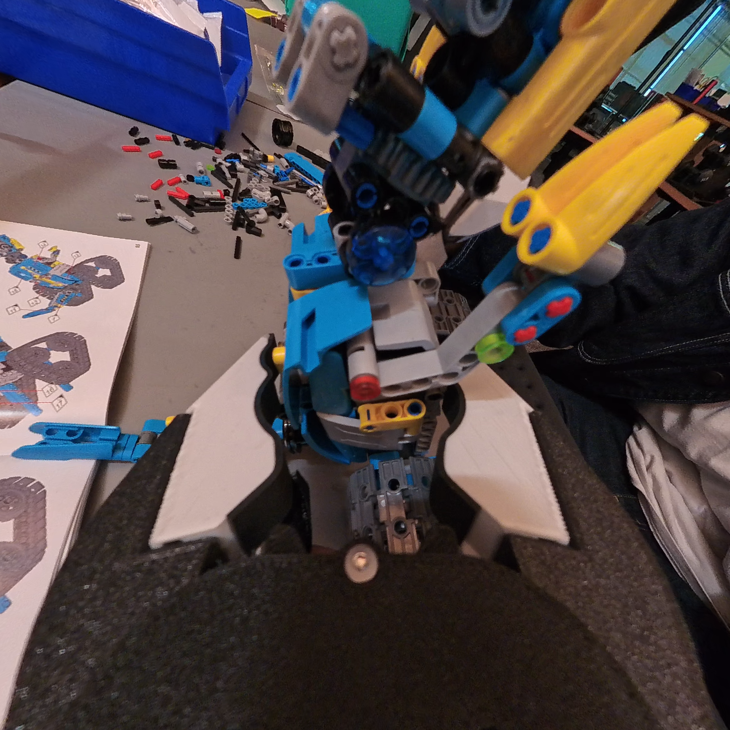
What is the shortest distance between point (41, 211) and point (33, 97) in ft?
0.637

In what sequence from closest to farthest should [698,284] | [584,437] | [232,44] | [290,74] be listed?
1. [290,74]
2. [698,284]
3. [584,437]
4. [232,44]

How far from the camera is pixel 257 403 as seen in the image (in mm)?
92

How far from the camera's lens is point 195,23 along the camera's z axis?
14.34 inches

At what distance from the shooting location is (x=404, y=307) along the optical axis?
0.286 feet

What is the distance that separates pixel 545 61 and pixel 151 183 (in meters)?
0.378

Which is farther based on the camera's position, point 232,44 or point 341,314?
point 232,44

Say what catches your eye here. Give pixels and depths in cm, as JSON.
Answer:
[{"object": "open instruction booklet", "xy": [59, 316], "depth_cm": 20.0}, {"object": "brick-built robot model", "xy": [355, 355], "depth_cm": 8.2}, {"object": "loose blue beam", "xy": [83, 438], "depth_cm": 16.4}, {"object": "grey worktop", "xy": [189, 284], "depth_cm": 25.8}, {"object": "blue bin", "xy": [126, 59], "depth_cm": 31.5}]

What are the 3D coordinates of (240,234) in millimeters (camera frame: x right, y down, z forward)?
(-129, -135, 317)

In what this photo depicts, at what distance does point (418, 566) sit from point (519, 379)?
0.289m

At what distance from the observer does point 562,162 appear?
3.083m

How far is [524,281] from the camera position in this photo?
0.194 ft

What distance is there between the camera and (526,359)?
32.4 cm

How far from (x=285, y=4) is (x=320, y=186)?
1104mm

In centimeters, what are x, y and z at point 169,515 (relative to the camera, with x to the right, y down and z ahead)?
(-4.0, 3.1, 6.2)

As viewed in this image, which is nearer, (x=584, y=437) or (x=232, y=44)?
(x=584, y=437)

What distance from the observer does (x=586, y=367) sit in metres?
0.386

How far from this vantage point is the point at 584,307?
36.9 cm
